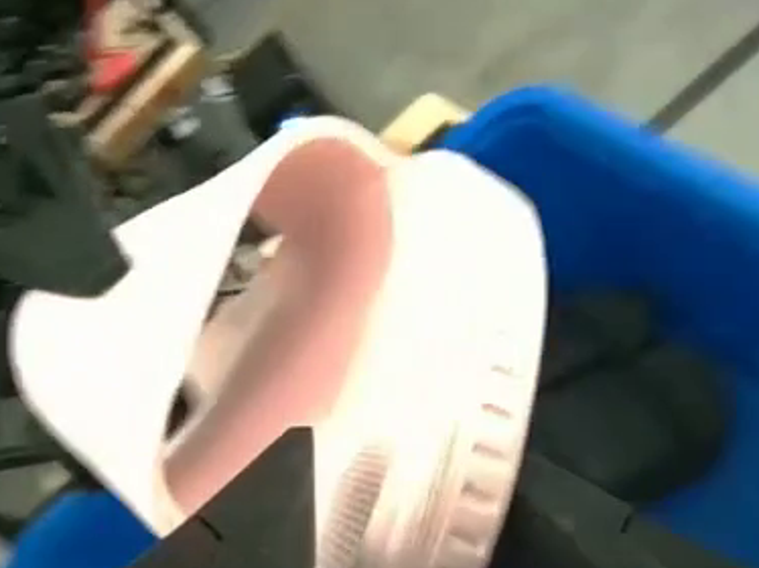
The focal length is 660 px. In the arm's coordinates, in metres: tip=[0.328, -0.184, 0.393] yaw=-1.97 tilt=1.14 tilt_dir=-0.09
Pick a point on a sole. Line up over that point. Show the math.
Sole: at (439, 420)
Spot straight below the gripper: (407, 452)
Offset right in the picture: about 0.013 m
Offset up in the picture: about -0.006 m (measured in the arm's xy plane; from this camera angle, the point appears above the landing spot)
Picture right, in the arm's axes = (cos(yaw), sin(yaw)) = (cos(-1.97), sin(-1.97)) = (-0.389, -0.921)
Picture up, in the arm's axes = (-sin(yaw), cos(yaw)) = (0.921, -0.389)
Move = offset right * picture right + offset up * picture up = 0.013 * (-0.389, -0.921) + (-0.006) * (0.921, -0.389) = (-0.011, -0.010) m
Target = tip + move = (0.328, -0.184) + (-0.011, -0.010) = (0.317, -0.194) m
Distance to move = sqrt((-0.011)^2 + (-0.010)^2) = 0.015 m
Lined up before moving (within 0.02 m)? 0.015 < 0.02, so yes
